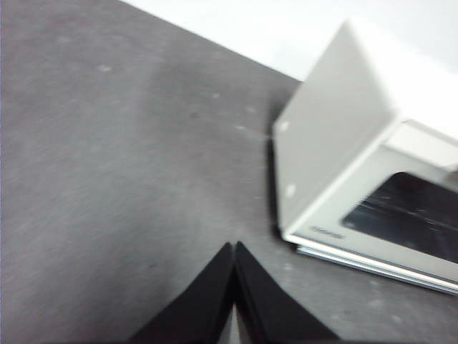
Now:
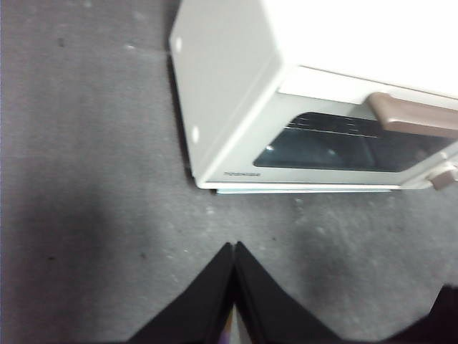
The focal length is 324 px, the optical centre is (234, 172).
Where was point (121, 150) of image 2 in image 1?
[222, 196]
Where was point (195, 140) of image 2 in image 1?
[289, 195]
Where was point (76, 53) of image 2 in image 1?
[201, 124]
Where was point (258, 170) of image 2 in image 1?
[344, 232]
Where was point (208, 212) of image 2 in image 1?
[286, 268]
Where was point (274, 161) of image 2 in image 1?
[361, 225]
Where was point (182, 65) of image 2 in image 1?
[283, 141]
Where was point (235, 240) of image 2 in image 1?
[310, 301]
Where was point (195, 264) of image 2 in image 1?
hidden
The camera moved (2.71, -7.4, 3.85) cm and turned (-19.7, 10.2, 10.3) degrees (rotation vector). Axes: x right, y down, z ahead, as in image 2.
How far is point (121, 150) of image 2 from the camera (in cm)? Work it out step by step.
Match in image 1: (222, 196)
Lens distortion: small
Without the rotation = (222, 196) rotated by (19.7, -10.2, -10.3) degrees = (156, 89)
Disparity in y = 89 - 150 = -61 px
Pixels from centre = 89 - 172 = -83 px
Depth = (focal length × move down - pixels from centre × move ahead) / disparity = (324 × (-7.4) - (-83) × 3.85) / (-61) = (-2397.6 - (-319.55)) / (-61) = -2078.05 / (-61) = 34.1 cm
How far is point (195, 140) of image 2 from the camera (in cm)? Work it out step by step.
Match in image 1: (289, 195)
Lens distortion: small
Without the rotation = (289, 195) rotated by (19.7, -10.2, -10.3) degrees = (225, 77)
Disparity in y = 77 - 140 = -63 px
Pixels from centre = 77 - 172 = -95 px
Depth = (focal length × move down - pixels from centre × move ahead) / disparity = (324 × (-7.4) - (-95) × 3.85) / (-63) = (-2397.6 - (-365.75)) / (-63) = -2031.85 / (-63) = 32.3 cm
